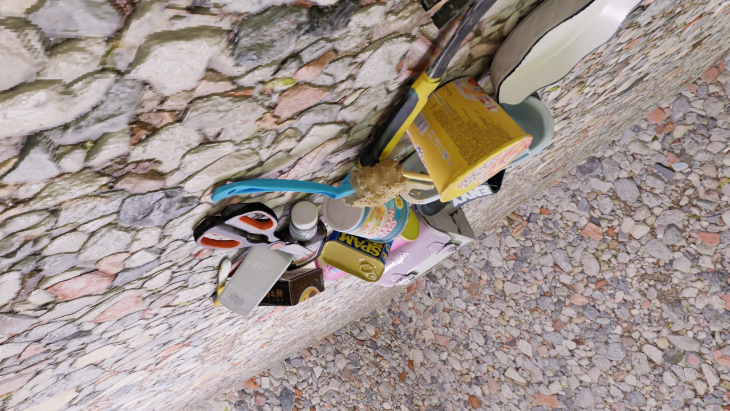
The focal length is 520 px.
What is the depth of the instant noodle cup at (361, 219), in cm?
75.5
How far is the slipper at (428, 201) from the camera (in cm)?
83.8
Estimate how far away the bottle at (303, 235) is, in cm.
78.2
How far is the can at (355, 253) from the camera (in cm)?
83.8
